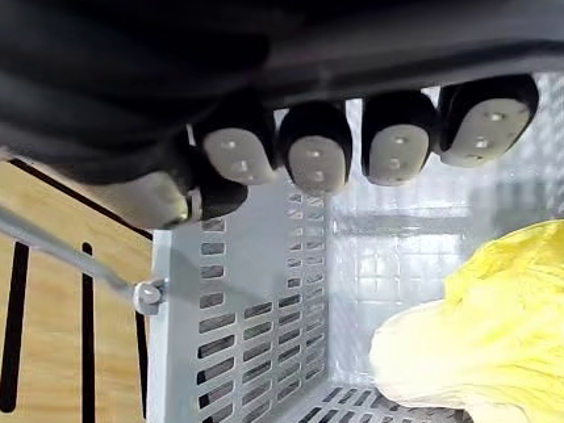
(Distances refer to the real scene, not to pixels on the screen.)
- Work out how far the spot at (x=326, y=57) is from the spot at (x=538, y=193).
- Approximately 286 mm
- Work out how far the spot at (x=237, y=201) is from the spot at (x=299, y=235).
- Approximately 212 mm
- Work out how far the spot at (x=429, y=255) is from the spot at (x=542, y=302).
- Approximately 102 mm
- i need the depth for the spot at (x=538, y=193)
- Approximately 285 mm
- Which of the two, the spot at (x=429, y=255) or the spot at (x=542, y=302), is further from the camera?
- The spot at (x=429, y=255)
